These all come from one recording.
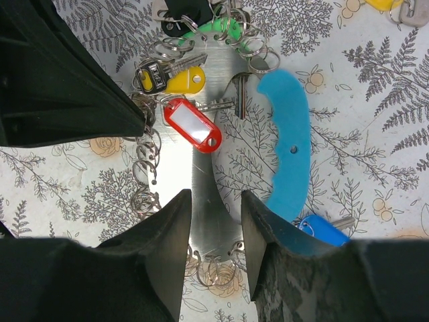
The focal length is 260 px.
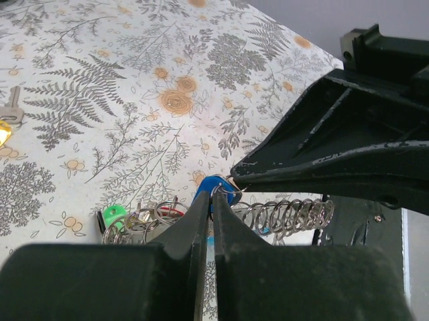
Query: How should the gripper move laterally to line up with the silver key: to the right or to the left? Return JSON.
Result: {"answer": "left"}
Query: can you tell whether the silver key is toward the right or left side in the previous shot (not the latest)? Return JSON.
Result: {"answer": "right"}
